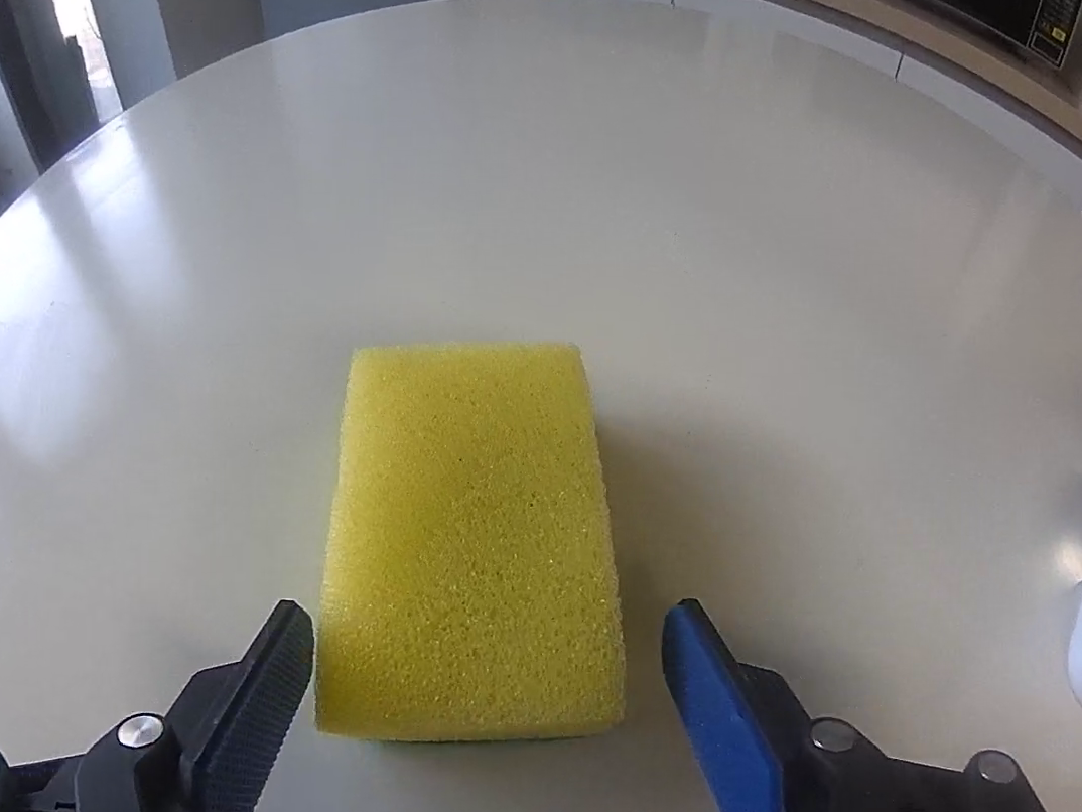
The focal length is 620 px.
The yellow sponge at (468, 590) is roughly 5.2 centimetres across.
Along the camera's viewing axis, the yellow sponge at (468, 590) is 10.6 centimetres out.
